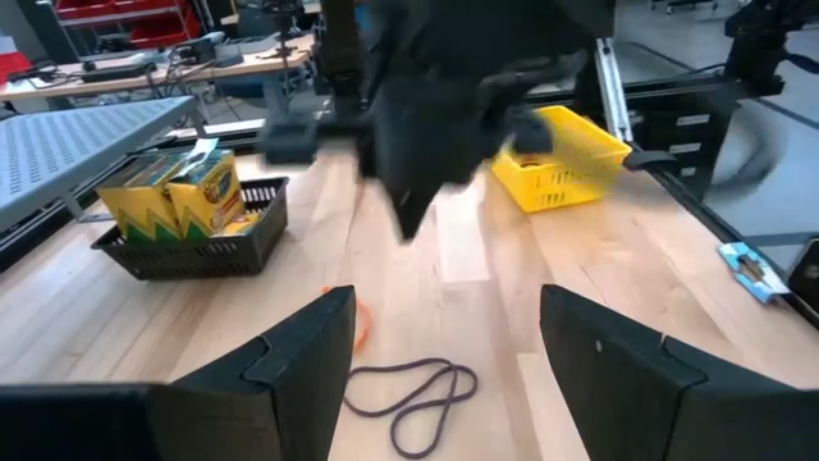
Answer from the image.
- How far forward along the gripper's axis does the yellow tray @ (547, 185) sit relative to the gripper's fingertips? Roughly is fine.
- 30 cm
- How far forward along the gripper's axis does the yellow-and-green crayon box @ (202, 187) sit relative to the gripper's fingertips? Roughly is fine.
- 25 cm
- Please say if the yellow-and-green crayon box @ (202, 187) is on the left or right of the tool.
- left
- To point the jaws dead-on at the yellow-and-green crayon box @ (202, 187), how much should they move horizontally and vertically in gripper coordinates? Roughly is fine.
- 19 cm to the left / 3 cm down
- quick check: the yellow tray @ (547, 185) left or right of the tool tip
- right
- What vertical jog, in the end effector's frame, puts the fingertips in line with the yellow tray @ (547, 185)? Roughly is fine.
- 4 cm down
